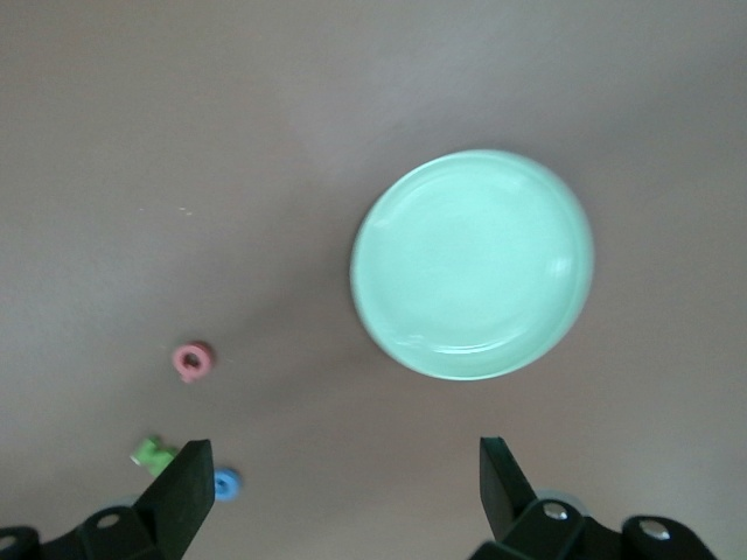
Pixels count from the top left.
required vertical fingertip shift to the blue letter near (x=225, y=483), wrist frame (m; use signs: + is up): -0.178
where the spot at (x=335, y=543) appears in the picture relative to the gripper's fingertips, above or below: below
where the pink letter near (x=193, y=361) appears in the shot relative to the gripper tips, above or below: above
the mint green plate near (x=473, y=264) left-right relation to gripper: right
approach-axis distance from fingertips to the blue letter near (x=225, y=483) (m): 0.275
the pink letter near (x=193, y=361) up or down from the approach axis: down
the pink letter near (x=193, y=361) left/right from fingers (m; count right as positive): -0.160
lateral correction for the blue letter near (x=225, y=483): left
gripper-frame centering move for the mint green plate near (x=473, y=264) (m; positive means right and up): 0.099, 0.048
